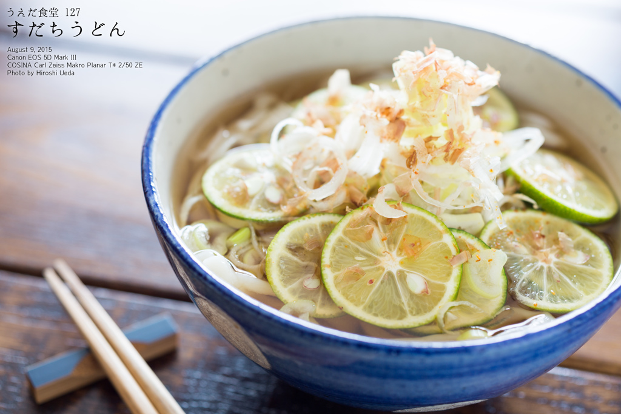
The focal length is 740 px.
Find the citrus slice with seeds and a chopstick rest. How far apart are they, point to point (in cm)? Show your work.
Citrus slice with seeds: at (390, 266), depth ~ 20.5 cm
Chopstick rest: at (87, 364), depth ~ 23.4 cm
Difference across the image ~ 9.8 cm
Depth difference = 23.4 - 20.5 = 2.9 cm
Distance = sqrt(difference across the image**2 + depth difference**2) = sqrt(9.8**2 + 2.9**2) = 10.2 cm
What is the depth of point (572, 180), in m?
0.247
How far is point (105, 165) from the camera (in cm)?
30.6
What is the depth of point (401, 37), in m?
0.286
